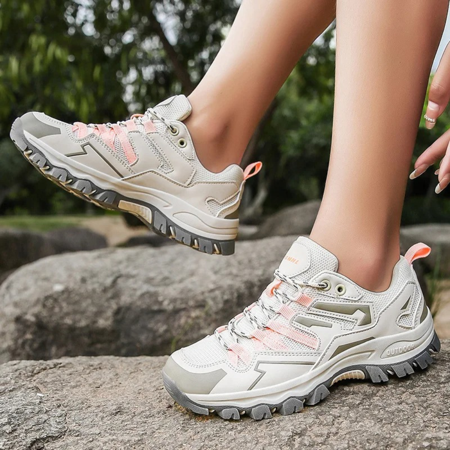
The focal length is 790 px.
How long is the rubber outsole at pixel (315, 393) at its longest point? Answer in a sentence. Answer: The overall length of the rubber outsole at pixel (315, 393) works out to 9.7 inches.
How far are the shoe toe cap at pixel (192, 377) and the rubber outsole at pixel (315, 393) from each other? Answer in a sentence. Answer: The estimated distance from the rubber outsole at pixel (315, 393) to the shoe toe cap at pixel (192, 377) is 4.7 inches.
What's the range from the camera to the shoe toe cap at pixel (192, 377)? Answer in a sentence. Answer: The distance between the camera and the shoe toe cap at pixel (192, 377) comes out to 29.5 inches.
